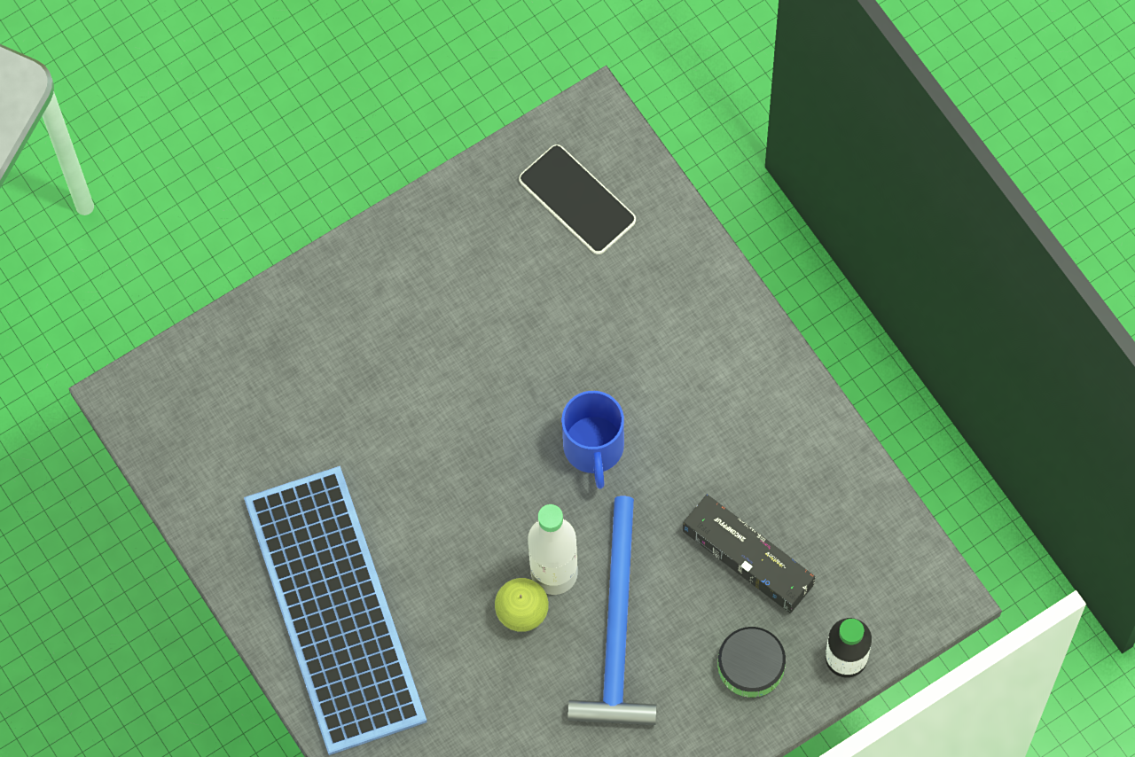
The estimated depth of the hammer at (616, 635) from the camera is four hundred sixty-six centimetres.
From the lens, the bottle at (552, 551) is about four hundred fifty-six centimetres away.
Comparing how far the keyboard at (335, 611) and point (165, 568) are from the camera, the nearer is the keyboard at (335, 611).
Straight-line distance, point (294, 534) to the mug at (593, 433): forty-one centimetres.
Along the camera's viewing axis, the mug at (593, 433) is four hundred seventy-seven centimetres out.
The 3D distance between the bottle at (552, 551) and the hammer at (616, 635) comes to seventeen centimetres.
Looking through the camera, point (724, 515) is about four hundred sixty-nine centimetres away.
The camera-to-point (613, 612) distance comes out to four hundred sixty-seven centimetres.
